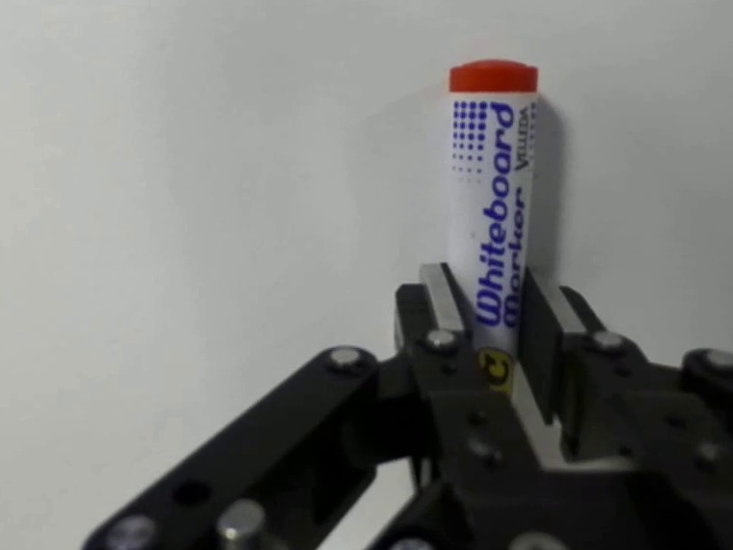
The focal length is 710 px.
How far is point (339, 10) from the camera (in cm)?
17.3
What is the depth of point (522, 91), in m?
0.15
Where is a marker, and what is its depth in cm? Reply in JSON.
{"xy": [491, 183], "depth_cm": 15.7}
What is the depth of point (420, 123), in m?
0.18
